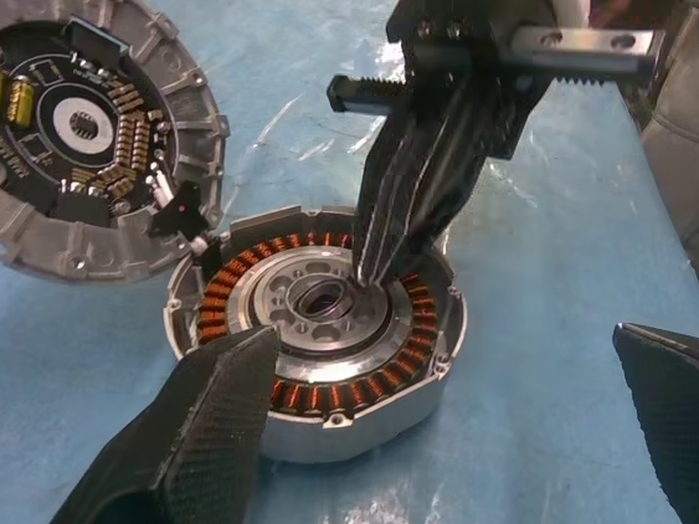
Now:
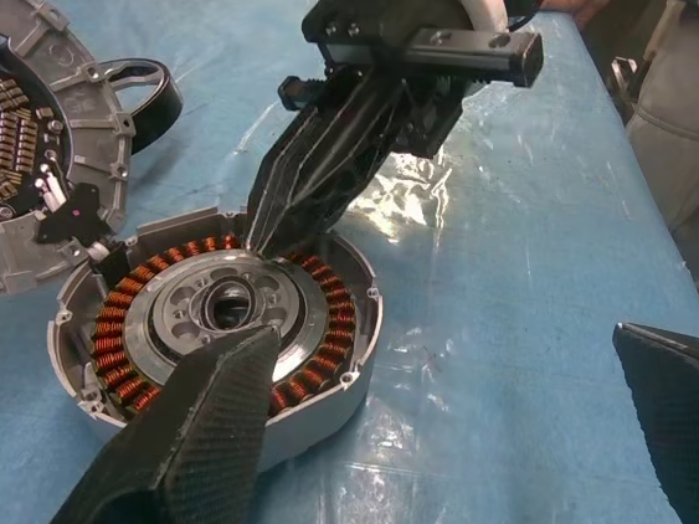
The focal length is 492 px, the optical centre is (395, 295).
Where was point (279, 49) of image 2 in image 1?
[325, 53]
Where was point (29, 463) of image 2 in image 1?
hidden
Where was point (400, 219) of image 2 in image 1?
hidden
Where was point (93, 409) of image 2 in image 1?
hidden
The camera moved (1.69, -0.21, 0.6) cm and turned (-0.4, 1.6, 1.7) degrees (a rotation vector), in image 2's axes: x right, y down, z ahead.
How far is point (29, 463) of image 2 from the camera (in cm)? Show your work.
Same point in image 1: hidden, so can't triangulate
Depth ≈ 14.2 cm
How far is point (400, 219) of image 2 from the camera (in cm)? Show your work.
Same point in image 1: hidden, so can't triangulate
Depth ≈ 24.1 cm
